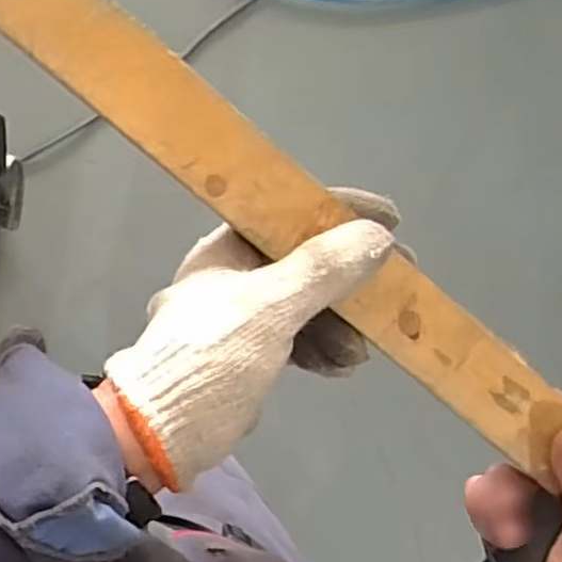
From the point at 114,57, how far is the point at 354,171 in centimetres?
168.7

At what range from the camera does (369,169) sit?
6.553 ft

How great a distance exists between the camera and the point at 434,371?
1.228 ft

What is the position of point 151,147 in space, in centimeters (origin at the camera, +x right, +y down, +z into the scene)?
(-5.5, -5.7, 31.8)

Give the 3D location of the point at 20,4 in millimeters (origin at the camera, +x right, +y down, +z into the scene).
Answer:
(-104, -110, 291)

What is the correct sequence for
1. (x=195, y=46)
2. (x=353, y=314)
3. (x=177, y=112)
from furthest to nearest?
(x=195, y=46), (x=353, y=314), (x=177, y=112)

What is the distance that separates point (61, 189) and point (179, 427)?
4.318 ft

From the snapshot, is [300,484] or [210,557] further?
[300,484]

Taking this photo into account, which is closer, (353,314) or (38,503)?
(38,503)

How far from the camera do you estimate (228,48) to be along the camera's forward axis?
1700mm

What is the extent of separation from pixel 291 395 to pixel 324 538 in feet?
1.029

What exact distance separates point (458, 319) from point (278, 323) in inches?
4.06

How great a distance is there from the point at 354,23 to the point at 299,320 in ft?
5.299

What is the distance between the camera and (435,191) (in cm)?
204.7

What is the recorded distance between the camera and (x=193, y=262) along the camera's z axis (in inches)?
13.60

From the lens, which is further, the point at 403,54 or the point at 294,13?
the point at 403,54

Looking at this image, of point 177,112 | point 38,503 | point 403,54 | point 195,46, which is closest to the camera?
point 38,503

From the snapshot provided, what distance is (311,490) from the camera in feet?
5.464

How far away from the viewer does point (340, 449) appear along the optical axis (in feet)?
5.276

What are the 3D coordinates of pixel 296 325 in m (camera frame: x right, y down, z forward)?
(0.006, 0.019, 0.320)

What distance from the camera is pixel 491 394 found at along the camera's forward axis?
385 mm

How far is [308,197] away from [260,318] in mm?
63

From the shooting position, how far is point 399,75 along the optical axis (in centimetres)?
196.5
